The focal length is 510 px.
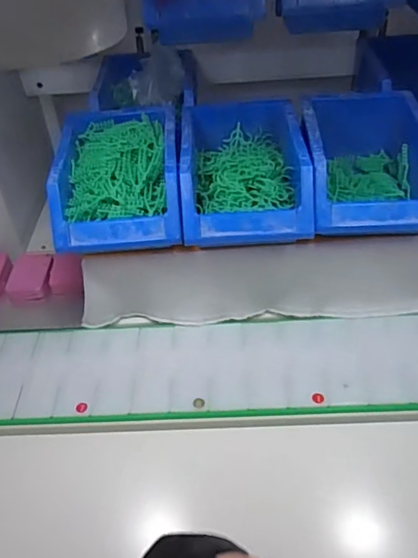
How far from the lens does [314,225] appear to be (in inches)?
18.95

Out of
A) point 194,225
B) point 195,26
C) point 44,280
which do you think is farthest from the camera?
point 44,280

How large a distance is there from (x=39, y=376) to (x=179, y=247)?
19.7 centimetres

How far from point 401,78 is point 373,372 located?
0.38m

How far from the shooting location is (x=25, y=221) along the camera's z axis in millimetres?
706

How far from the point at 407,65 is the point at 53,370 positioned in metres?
0.57

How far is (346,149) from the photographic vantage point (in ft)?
2.07

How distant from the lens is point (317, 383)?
0.50 metres

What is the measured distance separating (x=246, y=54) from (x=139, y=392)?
50.2 cm

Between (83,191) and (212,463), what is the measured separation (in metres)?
0.43

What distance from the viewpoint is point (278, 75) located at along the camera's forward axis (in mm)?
748

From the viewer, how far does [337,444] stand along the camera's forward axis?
2.452ft

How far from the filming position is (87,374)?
51.8 cm

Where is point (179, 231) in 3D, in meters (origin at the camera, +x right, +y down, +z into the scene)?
(-0.028, -0.045, 0.483)

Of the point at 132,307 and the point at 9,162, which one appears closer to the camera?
the point at 132,307

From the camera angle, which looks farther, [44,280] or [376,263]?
[44,280]

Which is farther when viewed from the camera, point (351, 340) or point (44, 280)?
point (44, 280)

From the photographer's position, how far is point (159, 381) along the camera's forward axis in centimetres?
51.0

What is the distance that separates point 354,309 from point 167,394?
230 millimetres

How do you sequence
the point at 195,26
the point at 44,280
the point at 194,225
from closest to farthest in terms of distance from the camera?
1. the point at 194,225
2. the point at 195,26
3. the point at 44,280

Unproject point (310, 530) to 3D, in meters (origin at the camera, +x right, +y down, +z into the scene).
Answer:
(0.147, 0.364, 0.721)

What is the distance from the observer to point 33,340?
56.3 centimetres

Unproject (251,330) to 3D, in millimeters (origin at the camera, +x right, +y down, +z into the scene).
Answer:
(47, 57, 560)
